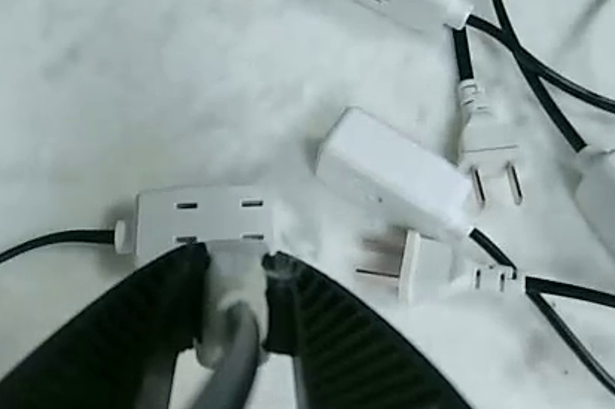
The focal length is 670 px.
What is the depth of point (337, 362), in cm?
9.9
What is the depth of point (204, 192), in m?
0.224
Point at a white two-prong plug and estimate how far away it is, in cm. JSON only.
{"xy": [230, 308], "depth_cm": 12.3}
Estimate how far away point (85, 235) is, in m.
0.232
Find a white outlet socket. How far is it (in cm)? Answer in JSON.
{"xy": [200, 219], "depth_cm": 22.0}
